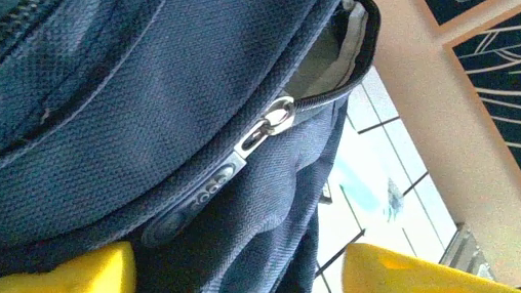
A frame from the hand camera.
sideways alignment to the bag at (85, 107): 3 centimeters left
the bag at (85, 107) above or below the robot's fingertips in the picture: above
